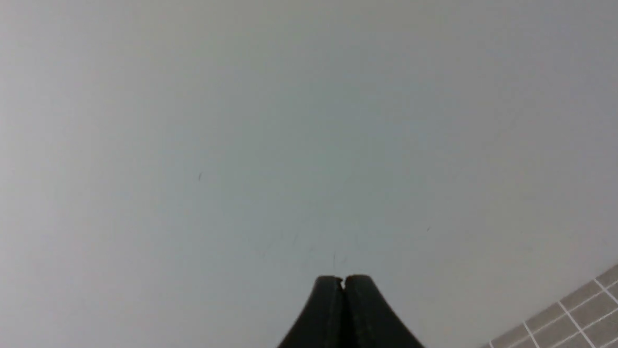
I need to know: is the tablecloth at (585, 326) nearer the camera than the spot at pixel (57, 78) is? (yes/no)
No.
I need to know: is the spot at pixel (262, 21) nearer the camera than the spot at pixel (301, 266) is? (yes/no)
Yes.
I need to know: is the spot at pixel (276, 318) nearer the camera than the spot at pixel (150, 14) is? (yes/no)
No.
Along the viewing direction, how far away is the spot at pixel (310, 166), in millimeters? Just the number.
505
Guess how far the spot at pixel (9, 265) is from the lens. In millimeters, please. Just the number.
536
